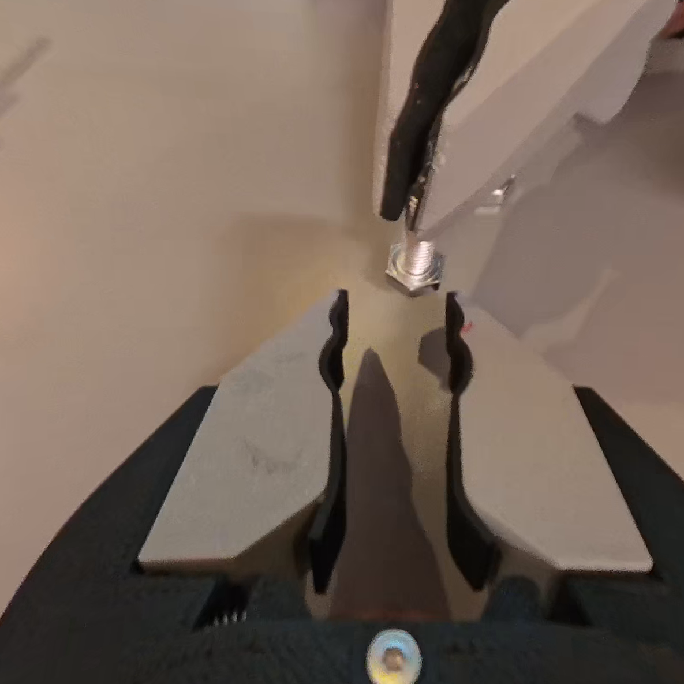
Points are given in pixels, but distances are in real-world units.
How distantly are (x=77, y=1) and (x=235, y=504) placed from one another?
1.110 ft

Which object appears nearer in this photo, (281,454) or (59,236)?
(281,454)

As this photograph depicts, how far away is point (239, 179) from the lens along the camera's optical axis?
217 millimetres

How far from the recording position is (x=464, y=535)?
72 millimetres

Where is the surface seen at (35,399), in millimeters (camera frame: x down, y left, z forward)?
(22, 114, 194)

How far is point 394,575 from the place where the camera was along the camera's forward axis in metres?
0.145

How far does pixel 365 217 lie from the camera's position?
0.646ft

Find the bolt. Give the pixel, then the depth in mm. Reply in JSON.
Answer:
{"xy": [415, 267], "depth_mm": 152}

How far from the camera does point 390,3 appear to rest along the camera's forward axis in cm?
10.4

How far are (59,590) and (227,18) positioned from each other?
28.7 centimetres

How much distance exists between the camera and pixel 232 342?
0.187m

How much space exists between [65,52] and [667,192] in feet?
1.027

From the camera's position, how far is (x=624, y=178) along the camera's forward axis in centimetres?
17.9

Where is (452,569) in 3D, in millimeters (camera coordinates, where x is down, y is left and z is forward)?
(71, -36, 142)

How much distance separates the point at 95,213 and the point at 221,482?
0.190 m

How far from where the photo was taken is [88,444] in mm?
183
